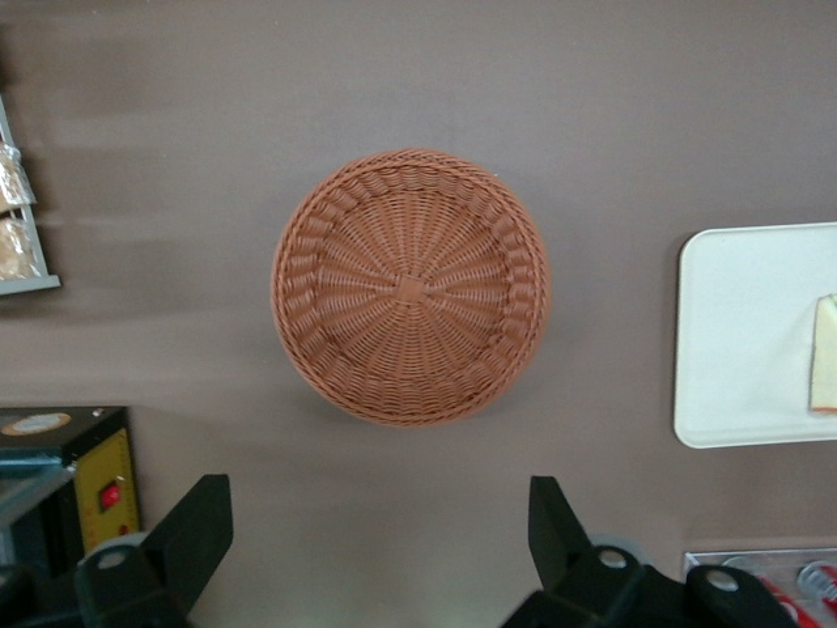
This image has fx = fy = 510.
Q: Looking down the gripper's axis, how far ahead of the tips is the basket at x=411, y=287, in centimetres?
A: The basket at x=411, y=287: 41.8 centimetres.
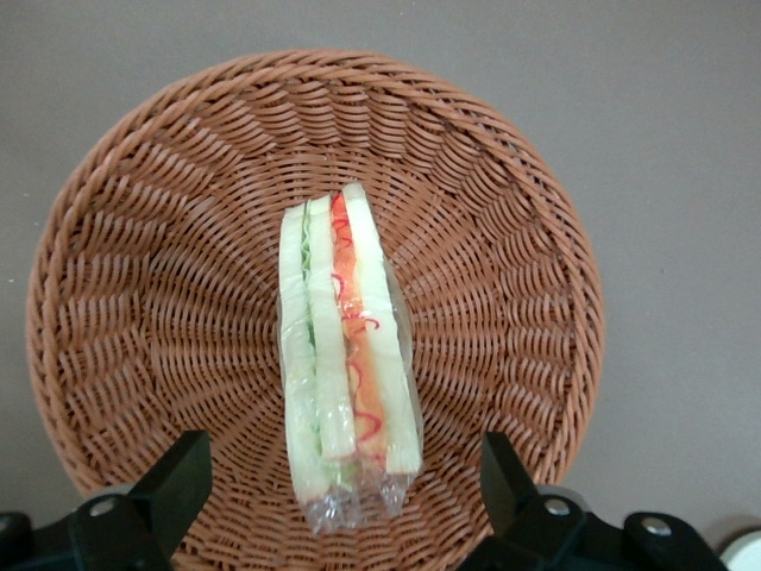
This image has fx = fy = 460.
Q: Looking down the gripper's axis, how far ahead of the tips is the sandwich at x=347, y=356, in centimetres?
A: The sandwich at x=347, y=356: 2.3 centimetres.
